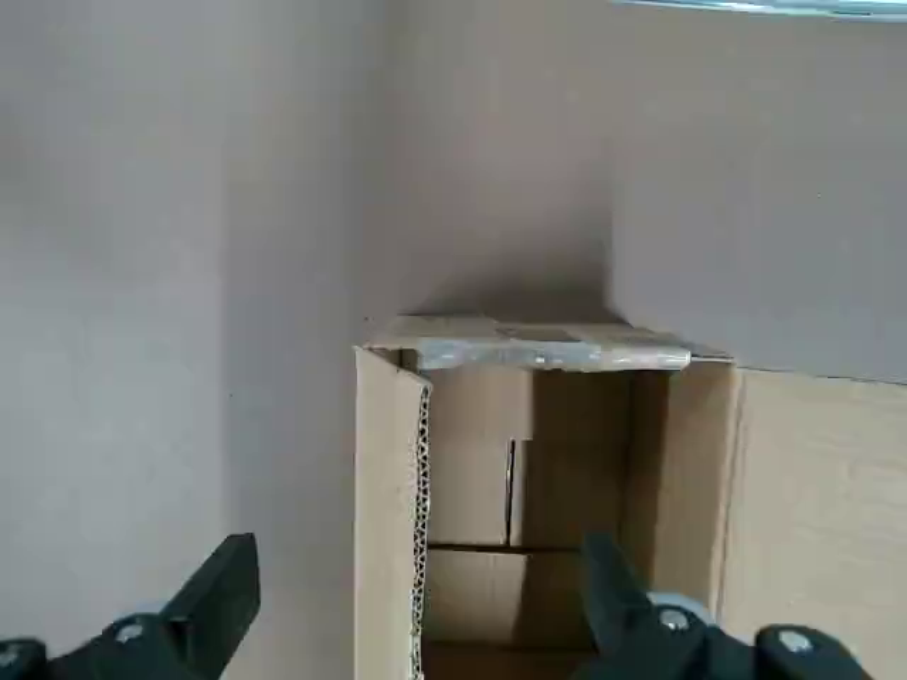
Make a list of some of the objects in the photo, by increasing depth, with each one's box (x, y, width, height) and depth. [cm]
clear plastic object: [418, 339, 272, 34]; 33.1 cm
brown cardboard box: [356, 319, 551, 361]; 33.2 cm

